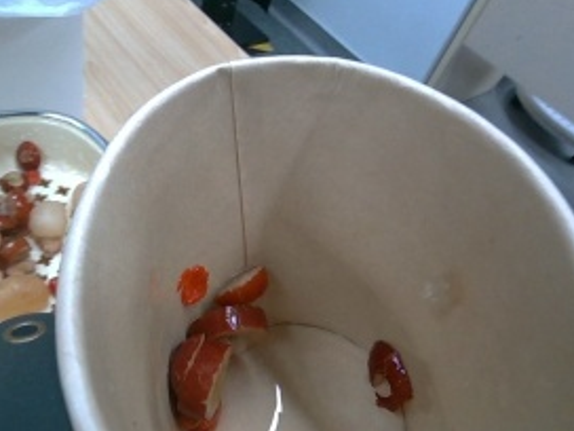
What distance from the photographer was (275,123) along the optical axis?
97 millimetres

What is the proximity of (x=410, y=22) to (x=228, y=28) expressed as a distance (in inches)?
25.34

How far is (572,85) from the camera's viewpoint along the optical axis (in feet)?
4.098

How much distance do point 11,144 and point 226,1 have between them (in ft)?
5.089

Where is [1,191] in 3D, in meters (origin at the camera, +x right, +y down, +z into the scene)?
(-0.151, -0.013, 0.231)

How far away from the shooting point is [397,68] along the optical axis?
1.598m

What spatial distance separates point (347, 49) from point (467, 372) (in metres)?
1.756

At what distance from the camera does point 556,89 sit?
128.3 centimetres

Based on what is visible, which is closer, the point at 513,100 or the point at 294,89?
the point at 294,89

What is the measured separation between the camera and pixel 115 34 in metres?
0.513

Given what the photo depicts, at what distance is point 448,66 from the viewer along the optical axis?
58.98 inches

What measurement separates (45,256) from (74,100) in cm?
19.2

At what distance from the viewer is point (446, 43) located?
144.5 centimetres

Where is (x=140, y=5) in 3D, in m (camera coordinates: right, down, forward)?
(-0.186, -0.267, 0.567)

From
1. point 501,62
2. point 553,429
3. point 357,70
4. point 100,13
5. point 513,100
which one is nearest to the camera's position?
point 553,429

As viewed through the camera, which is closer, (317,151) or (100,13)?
(317,151)

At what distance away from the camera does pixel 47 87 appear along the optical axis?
314 millimetres

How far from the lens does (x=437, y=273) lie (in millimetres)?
98

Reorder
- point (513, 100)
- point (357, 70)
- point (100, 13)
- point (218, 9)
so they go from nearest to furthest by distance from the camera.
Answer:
point (357, 70) → point (100, 13) → point (218, 9) → point (513, 100)

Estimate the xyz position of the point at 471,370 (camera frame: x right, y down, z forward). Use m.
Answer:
(0.035, 0.030, 0.089)

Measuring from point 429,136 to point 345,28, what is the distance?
174.9cm

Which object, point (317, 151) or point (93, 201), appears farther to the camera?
point (317, 151)

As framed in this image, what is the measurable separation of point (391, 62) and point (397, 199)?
1630mm
